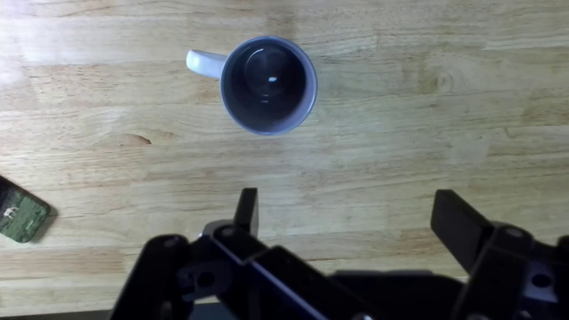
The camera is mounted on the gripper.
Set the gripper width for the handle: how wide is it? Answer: 2.2 centimetres.
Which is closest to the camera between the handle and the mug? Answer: The handle.
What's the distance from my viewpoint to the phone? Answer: 44.1 centimetres.
